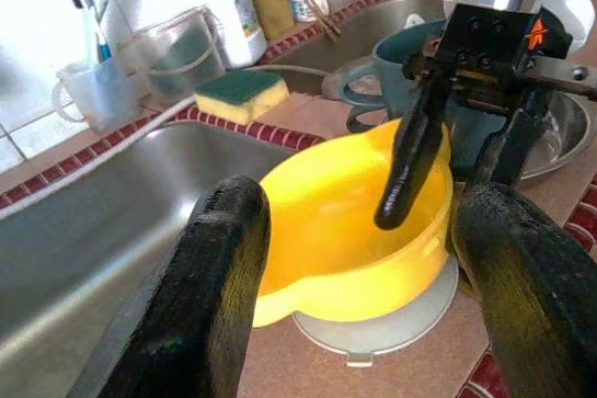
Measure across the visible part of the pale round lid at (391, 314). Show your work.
True size ≈ 7.8 cm
Opposite edges: (317, 343), (456, 291)
Apparent size = sqrt((456 - 317)^2 + (343 - 291)^2) = 148 px
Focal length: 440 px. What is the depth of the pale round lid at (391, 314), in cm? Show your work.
Distance = focal length * true size / apparent size = 440 * 7.8 / 148 = 23.2 cm
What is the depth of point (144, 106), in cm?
55.9
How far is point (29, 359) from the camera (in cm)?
47.0
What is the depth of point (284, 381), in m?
0.22
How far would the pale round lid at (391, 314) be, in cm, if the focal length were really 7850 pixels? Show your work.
Distance = focal length * true size / apparent size = 7850 * 7.8 / 148 = 413.7 cm
